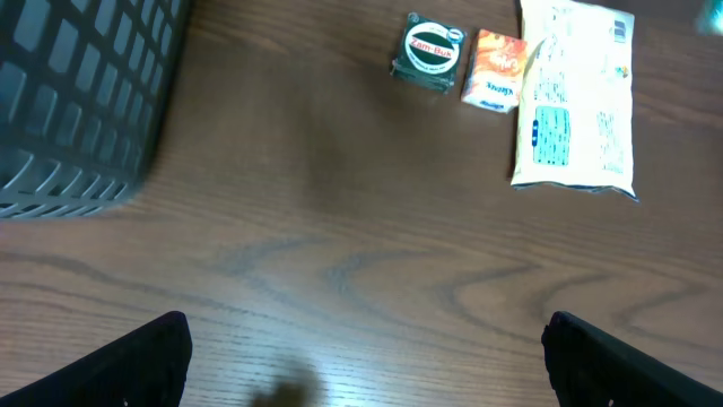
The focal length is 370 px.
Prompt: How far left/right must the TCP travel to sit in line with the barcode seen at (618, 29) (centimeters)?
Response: Roughly 26.4 centimeters to the right.

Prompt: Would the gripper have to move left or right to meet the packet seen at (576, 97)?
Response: For the packet seen at (576, 97), it's right.

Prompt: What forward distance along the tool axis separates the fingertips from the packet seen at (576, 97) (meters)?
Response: 0.304 meters.

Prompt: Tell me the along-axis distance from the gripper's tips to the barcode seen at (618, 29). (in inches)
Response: About 13.7 inches along the axis.

